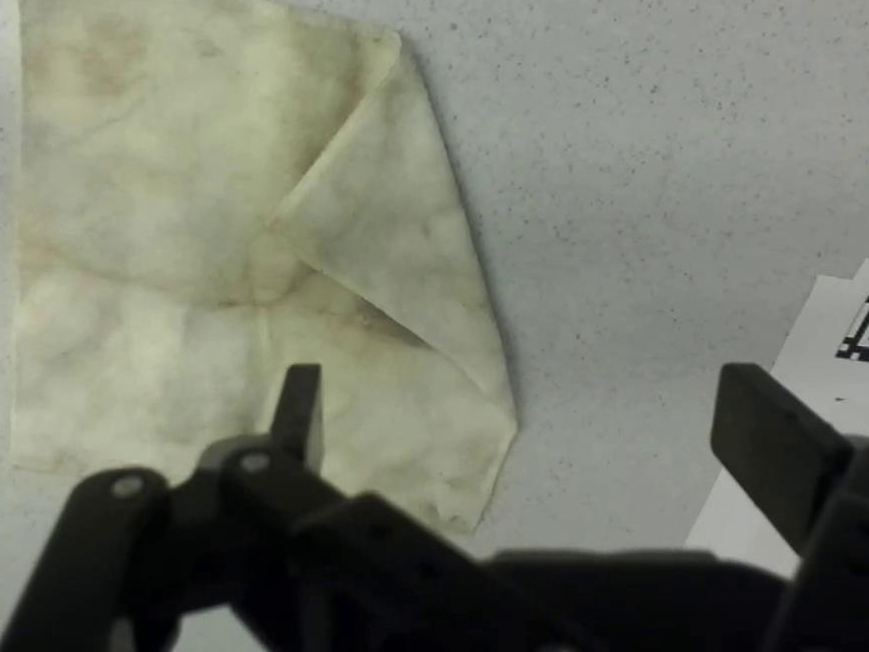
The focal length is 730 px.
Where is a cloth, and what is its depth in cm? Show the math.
Position in the image: (160, 183)
Edge pixels: (14, 207), (486, 283)
Size in pixels = sqrt((486 - 14)^2 + (283 - 207)^2) = 478 px
Real size: about 23.9 cm
Depth = focal length * real size / size in pixels = 730 * 23.9 / 478 = 36.5 cm
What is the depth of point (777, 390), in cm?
14.0
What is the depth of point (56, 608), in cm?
8.6
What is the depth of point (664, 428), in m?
0.435
